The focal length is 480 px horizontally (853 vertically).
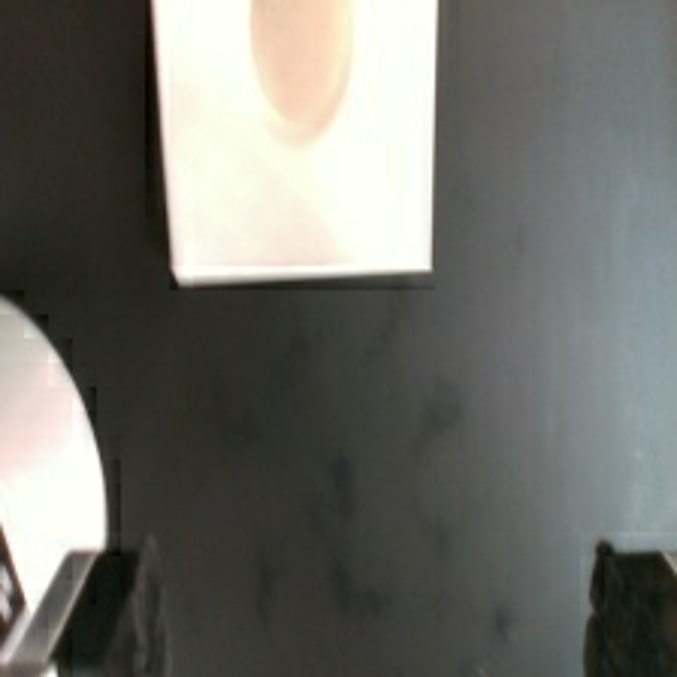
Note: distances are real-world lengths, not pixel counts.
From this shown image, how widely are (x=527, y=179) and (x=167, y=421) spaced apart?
0.14 m

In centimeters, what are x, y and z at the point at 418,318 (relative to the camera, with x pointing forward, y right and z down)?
(17.9, 2.8, -0.3)

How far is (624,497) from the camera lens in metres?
0.20

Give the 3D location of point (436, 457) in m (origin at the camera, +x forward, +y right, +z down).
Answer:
(0.189, 0.037, 0.028)

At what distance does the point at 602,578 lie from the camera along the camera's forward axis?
0.261 feet

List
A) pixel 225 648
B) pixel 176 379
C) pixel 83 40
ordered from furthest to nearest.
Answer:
pixel 225 648, pixel 176 379, pixel 83 40

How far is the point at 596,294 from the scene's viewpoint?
0.596 ft

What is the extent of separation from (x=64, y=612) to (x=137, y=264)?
11.1 cm

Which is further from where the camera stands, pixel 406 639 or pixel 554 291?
pixel 406 639

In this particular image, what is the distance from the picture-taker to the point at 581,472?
19.5 cm

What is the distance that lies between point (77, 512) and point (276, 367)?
7.4 centimetres

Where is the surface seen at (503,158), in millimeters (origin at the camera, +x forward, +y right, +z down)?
(170, 57, -35)

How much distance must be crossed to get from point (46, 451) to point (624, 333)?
209 mm

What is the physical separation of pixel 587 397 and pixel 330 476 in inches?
4.04

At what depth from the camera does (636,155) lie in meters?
0.17

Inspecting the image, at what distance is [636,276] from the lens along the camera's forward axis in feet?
0.60

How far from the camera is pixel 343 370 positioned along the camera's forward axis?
18.0 centimetres

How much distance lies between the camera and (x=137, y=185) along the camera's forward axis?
164mm

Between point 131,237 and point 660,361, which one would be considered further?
point 660,361

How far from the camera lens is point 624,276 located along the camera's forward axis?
181 mm

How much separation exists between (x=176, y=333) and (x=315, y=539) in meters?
0.07

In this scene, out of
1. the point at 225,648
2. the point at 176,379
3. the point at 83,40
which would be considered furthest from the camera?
the point at 225,648

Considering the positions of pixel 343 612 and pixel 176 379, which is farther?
pixel 343 612
